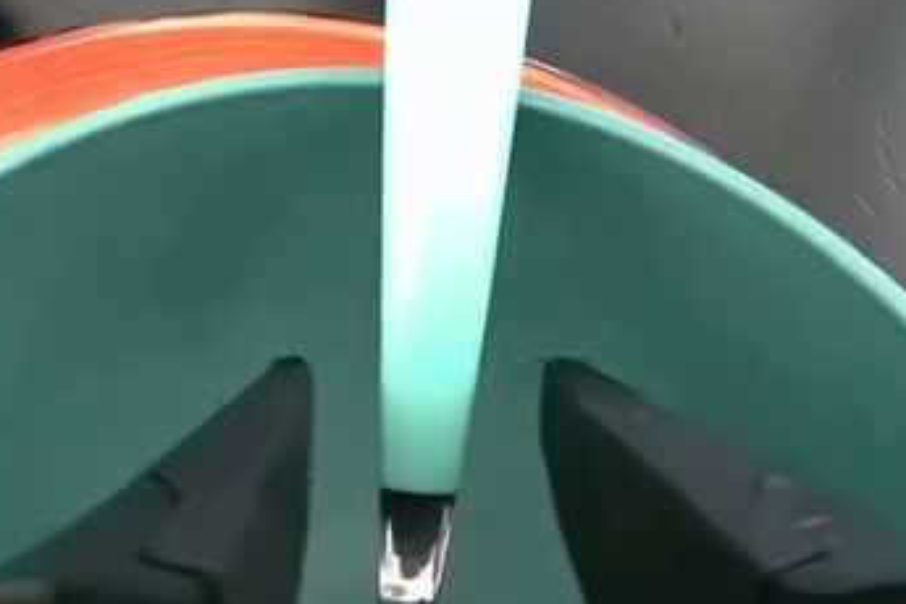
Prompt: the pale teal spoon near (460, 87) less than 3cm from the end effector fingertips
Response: No.

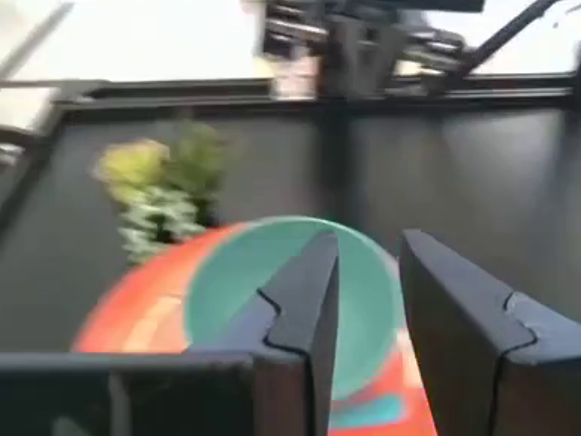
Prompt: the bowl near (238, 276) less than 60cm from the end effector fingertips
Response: Yes.

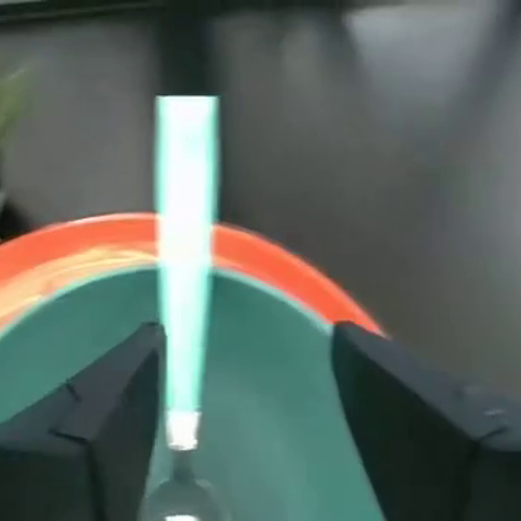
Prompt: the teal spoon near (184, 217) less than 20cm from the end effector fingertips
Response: Yes.

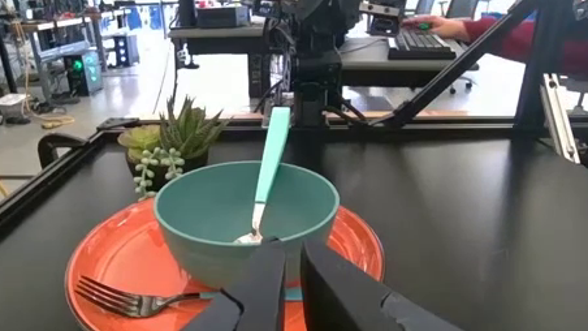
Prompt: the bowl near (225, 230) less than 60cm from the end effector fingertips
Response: Yes.

